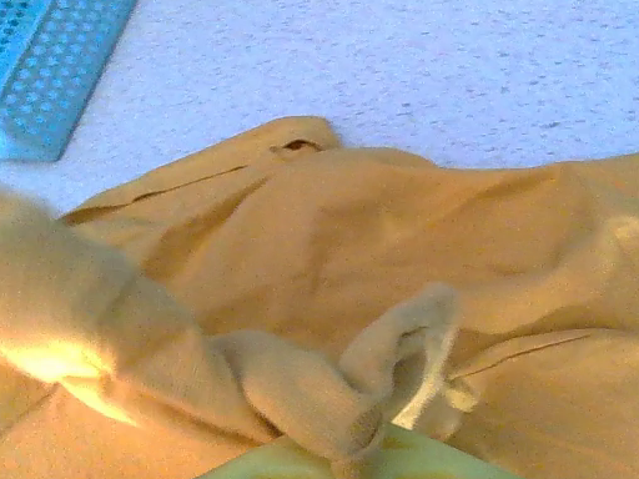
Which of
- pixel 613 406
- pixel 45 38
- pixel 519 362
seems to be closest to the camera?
pixel 613 406

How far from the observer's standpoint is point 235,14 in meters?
0.52

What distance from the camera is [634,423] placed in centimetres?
21.4

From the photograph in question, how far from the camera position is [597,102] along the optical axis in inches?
12.19

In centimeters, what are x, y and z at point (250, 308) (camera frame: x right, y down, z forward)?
(-4.7, 4.8, 33.8)

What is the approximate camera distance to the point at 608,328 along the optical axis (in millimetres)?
236

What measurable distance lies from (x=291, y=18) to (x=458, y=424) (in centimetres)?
39.4

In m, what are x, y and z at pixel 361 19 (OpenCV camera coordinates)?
(0.037, -0.192, 0.434)

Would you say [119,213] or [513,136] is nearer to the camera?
[513,136]

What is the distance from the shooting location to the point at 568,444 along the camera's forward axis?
0.23 m

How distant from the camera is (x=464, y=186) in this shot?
11.73 inches

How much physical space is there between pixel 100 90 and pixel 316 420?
23.02 inches

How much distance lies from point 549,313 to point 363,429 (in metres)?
0.20

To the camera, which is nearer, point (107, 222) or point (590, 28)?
point (590, 28)

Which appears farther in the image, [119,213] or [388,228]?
[119,213]

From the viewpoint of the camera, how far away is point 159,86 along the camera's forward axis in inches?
20.55

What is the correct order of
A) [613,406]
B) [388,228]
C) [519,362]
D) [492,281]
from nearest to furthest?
1. [613,406]
2. [519,362]
3. [492,281]
4. [388,228]

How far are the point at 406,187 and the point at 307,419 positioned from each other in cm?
24.9

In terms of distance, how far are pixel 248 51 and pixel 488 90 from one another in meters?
0.24

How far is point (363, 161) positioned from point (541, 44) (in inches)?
6.37

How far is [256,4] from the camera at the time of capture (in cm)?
50.8

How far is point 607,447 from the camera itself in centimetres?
21.9

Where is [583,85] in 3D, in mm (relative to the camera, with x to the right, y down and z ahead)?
(176, -103, 319)
